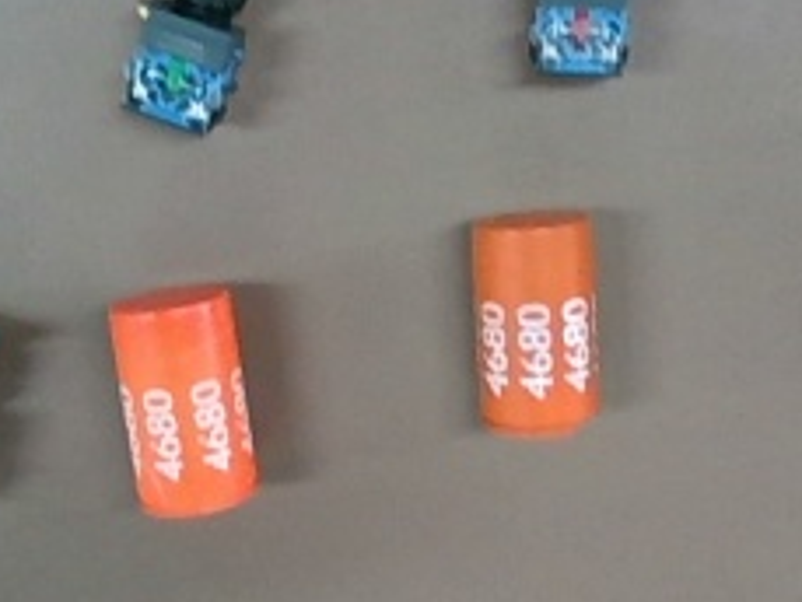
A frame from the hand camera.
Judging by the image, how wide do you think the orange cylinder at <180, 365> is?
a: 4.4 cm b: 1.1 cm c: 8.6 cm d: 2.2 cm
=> a
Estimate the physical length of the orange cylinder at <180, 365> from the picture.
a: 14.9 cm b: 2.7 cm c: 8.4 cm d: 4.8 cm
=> c
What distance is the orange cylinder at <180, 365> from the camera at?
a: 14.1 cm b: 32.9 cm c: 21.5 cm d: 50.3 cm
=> d
